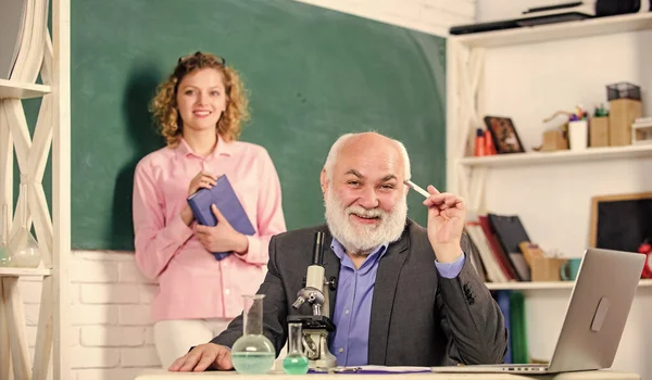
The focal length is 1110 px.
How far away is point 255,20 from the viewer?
546 cm

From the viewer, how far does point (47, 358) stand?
13.7ft

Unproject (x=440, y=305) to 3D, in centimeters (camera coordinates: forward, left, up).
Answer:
(344, -35, -36)

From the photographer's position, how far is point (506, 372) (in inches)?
102

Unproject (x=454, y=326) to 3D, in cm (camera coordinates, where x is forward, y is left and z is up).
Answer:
(320, -37, -39)

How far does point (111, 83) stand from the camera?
4840 millimetres

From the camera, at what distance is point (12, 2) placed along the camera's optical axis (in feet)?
13.6

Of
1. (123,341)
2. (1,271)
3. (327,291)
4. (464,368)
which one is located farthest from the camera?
(123,341)

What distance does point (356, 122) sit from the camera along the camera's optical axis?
19.5ft

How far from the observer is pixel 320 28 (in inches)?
228

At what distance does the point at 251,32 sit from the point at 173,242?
1.24 metres

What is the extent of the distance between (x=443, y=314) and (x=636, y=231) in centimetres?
269

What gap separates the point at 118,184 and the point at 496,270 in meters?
2.20

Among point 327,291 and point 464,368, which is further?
point 327,291

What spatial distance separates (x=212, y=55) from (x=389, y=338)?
6.67 feet

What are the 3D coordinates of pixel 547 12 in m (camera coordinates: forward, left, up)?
(6.05, -1.20, 0.97)

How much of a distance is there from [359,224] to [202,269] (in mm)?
1399

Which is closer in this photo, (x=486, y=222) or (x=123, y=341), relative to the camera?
(x=123, y=341)

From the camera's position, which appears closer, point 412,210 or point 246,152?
point 246,152

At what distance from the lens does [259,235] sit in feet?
16.7

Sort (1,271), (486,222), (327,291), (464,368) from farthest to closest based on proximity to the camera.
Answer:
(486,222), (1,271), (327,291), (464,368)

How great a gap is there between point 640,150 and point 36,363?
321 centimetres

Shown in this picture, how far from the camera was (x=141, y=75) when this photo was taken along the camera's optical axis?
495 cm
